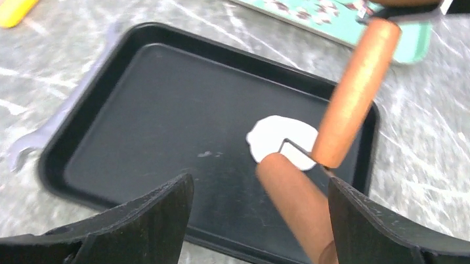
Horizontally in the image, which side of the gripper is the brown wooden roller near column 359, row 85 on?
=> right
does moving the brown wooden roller to the soft white dough mean bringing it closer to the camera or farther from the camera?
=> farther
Which way, up or down in the image, would the soft white dough have to slide to end up at the brown wooden roller?
=> up
